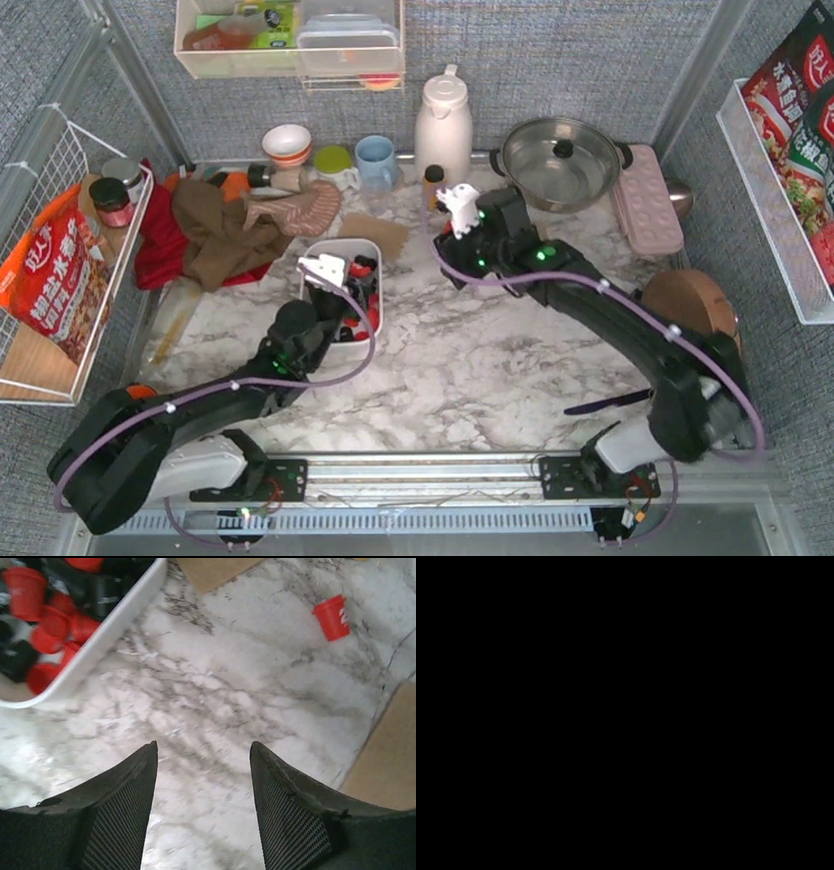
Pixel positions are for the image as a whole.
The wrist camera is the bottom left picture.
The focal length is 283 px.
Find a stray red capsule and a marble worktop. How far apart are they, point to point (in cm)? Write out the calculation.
Stray red capsule: at (332, 617), depth ~ 29.8 cm
Marble worktop: at (213, 687), depth ~ 32.3 cm
Gap across the image ~ 14.5 cm
Depth gap = 32.3 - 29.8 = 2.5 cm
Straight-line distance = sqrt(gap across the image**2 + depth gap**2) = sqrt(14.5**2 + 2.5**2) = 14.7 cm
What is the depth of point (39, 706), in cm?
32.2
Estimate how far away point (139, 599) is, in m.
0.28
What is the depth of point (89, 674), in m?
0.32
